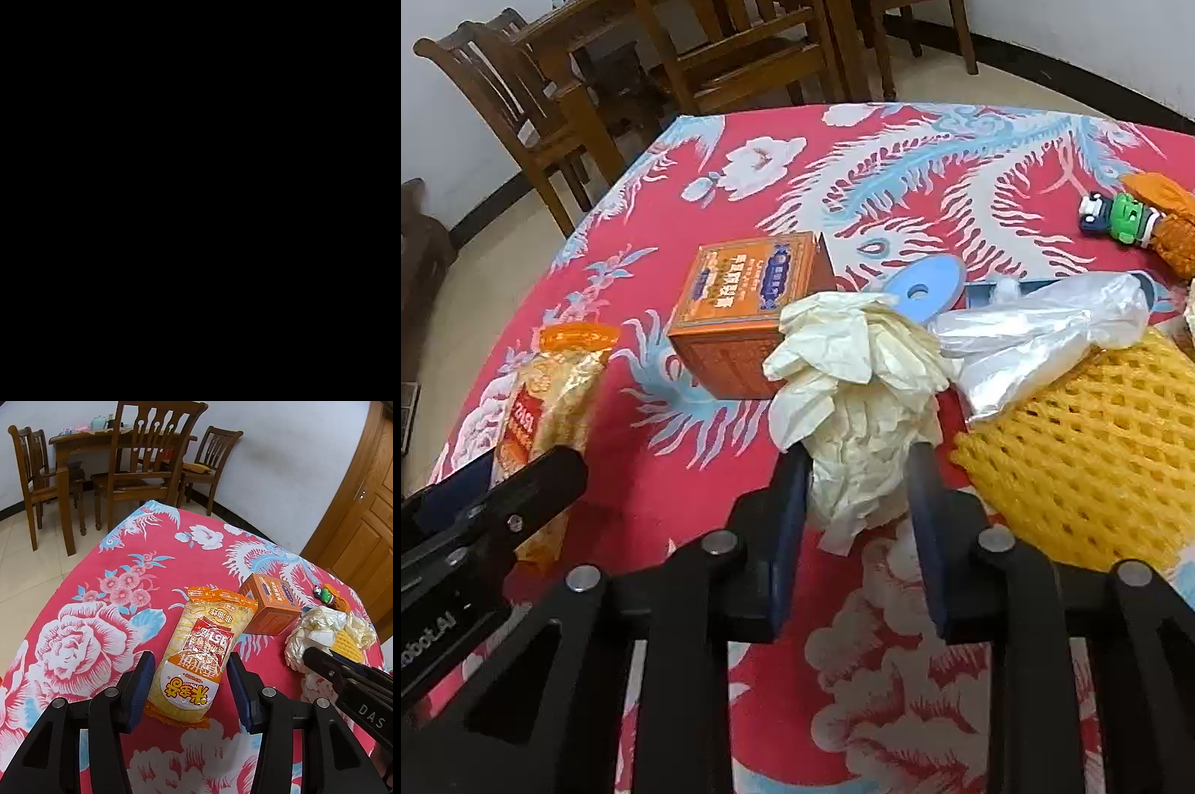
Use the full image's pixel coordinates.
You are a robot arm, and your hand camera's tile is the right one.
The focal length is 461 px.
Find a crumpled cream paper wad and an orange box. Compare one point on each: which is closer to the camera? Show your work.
Crumpled cream paper wad: pixel (855, 411), depth ≈ 11.7 cm
Orange box: pixel (751, 306), depth ≈ 14.5 cm
Comparison: 11.7 < 14.5
Closer to the camera: crumpled cream paper wad
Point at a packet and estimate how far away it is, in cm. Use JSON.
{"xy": [553, 388], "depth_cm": 13.1}
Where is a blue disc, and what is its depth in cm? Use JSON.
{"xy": [926, 289], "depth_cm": 19.1}
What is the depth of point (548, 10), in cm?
133.3
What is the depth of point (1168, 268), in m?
0.177
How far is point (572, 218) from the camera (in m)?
1.528
